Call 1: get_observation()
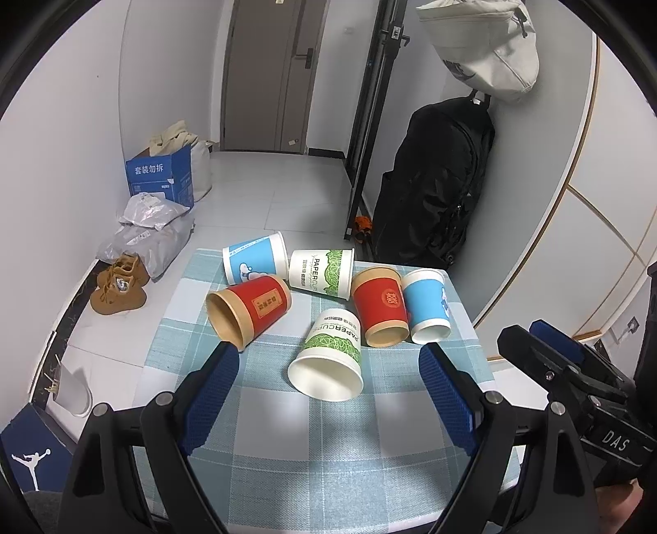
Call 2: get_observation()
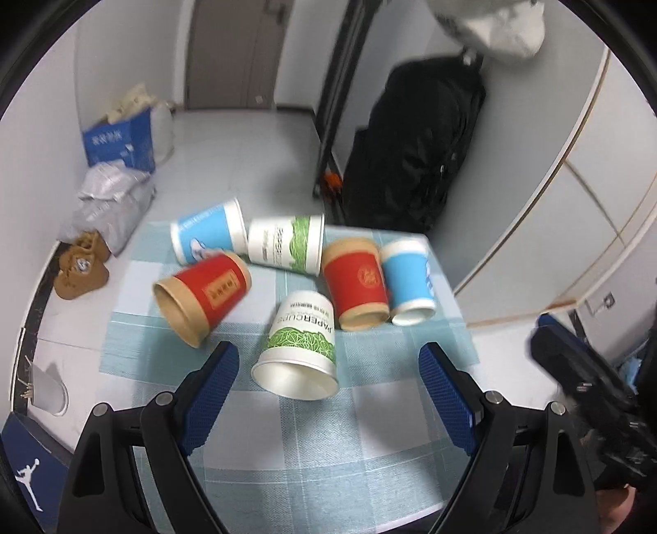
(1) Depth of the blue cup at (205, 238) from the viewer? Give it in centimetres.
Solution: 24.0 centimeters
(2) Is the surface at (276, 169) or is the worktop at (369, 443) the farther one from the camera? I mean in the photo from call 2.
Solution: the surface at (276, 169)
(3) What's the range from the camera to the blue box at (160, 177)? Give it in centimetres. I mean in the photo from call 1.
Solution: 91.0 centimeters
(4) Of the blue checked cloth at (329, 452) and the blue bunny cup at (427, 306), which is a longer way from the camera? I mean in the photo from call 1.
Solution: the blue bunny cup
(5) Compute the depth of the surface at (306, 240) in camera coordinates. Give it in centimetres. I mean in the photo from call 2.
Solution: 25.7 centimeters
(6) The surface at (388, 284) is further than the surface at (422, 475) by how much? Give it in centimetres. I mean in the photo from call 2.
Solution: 9.5 centimeters
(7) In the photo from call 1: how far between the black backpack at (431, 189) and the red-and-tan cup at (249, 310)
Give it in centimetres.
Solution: 39.5 centimeters
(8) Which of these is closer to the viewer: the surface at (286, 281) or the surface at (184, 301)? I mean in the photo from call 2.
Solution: the surface at (184, 301)
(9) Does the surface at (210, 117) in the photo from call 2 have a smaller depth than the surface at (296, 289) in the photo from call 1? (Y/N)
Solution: N
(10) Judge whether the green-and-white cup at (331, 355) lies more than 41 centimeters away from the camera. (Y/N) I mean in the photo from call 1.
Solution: N
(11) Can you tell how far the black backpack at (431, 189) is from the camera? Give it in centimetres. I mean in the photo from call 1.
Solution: 43.5 centimeters
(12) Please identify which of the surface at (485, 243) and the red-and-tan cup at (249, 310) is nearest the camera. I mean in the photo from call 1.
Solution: the red-and-tan cup at (249, 310)
